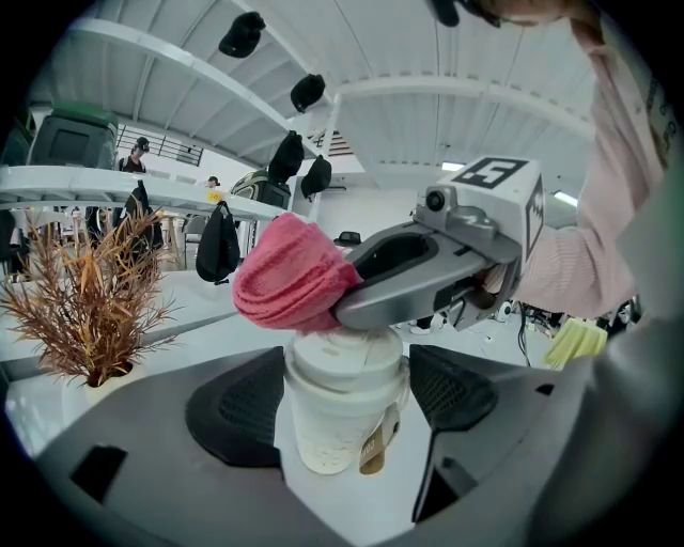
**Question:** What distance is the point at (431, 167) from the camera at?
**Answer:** Estimated at 2.75 meters.

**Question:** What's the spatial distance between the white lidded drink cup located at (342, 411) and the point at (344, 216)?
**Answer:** I get 4.60 meters.

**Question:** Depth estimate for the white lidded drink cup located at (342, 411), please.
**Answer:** That's 0.05 meters.

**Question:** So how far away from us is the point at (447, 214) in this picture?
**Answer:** Its depth is about 0.12 meters.

